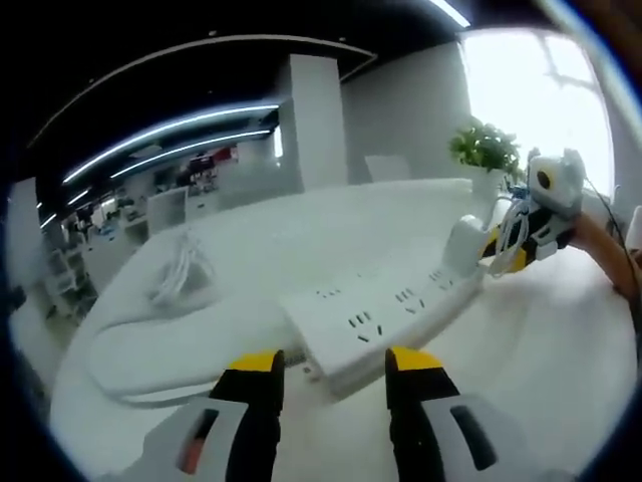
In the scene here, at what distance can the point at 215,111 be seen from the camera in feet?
9.023

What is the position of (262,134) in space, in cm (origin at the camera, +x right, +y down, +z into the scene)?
(-127.6, -223.2, 353.7)

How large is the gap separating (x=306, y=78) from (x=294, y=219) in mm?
2504

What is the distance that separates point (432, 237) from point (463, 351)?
0.691ft

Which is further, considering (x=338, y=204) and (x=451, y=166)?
(x=451, y=166)

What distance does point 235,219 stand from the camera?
481mm

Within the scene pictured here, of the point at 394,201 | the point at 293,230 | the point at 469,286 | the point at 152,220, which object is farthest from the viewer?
the point at 152,220

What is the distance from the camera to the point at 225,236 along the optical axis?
0.377 meters

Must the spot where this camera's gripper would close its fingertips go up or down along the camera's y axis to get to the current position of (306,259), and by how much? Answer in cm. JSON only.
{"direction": "up", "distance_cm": 4.0}

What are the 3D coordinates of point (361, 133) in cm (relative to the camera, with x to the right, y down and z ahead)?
(45.2, -163.2, 264.0)

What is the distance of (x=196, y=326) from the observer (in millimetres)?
164

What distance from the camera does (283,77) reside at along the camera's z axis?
6.484 ft

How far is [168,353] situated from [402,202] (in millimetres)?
535

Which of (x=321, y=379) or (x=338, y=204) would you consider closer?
(x=321, y=379)

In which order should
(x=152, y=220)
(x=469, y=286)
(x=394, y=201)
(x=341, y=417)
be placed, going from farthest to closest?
(x=152, y=220), (x=394, y=201), (x=469, y=286), (x=341, y=417)

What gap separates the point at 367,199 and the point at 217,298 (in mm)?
447

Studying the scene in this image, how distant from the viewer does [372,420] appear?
0.300ft

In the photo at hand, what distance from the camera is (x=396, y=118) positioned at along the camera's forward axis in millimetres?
2140

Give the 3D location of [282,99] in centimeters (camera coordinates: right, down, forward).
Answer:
(-58.8, -190.1, 217.7)

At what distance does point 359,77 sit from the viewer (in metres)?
2.232

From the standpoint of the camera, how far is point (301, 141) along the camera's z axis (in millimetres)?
2278

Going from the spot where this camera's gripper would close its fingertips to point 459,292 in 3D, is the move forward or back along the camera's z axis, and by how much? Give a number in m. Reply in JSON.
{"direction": "forward", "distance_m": 0.036}

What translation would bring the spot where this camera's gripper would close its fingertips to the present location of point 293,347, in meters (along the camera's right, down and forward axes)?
(-0.024, 0.021, 0.022)

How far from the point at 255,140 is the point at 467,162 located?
3.832 m

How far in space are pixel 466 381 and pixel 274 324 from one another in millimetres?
154

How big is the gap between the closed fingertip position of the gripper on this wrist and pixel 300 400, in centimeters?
4.6

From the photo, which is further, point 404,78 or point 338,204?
point 404,78
